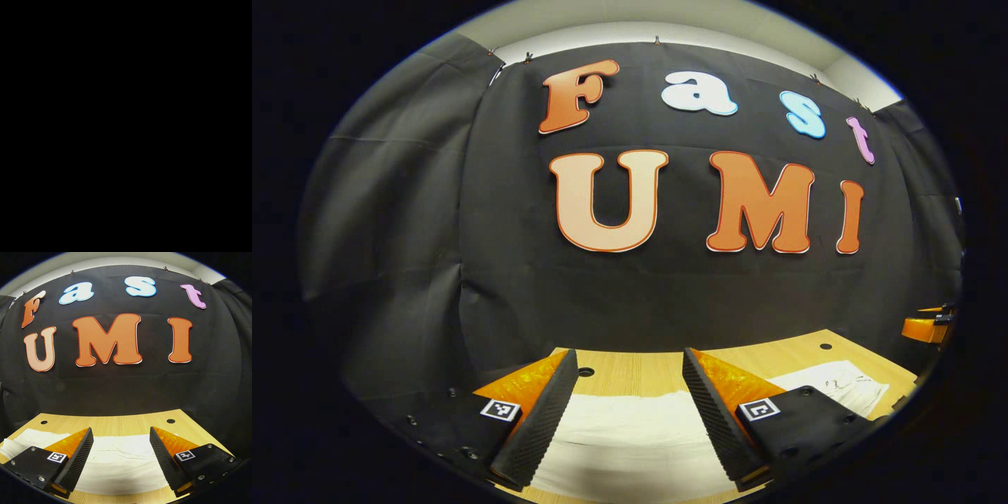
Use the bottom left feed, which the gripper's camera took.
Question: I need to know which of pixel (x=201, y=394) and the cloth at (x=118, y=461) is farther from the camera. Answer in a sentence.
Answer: Between pixel (x=201, y=394) and the cloth at (x=118, y=461), the more distant from the lens is pixel (x=201, y=394).

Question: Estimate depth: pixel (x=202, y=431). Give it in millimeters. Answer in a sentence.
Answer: The range from the camera to pixel (x=202, y=431) is 462 mm.

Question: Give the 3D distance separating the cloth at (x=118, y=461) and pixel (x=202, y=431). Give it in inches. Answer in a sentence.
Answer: Taking depth into account, the cloth at (x=118, y=461) and pixel (x=202, y=431) are 19.4 in apart.

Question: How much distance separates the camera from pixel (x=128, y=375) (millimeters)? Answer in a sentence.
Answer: Pixel (x=128, y=375) lies at roughly 628 mm from the camera.

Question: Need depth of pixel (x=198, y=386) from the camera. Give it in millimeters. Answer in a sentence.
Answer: From the lens, pixel (x=198, y=386) is about 712 mm away.

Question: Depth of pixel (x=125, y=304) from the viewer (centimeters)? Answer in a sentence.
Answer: From the lens, pixel (x=125, y=304) is about 48.6 cm away.

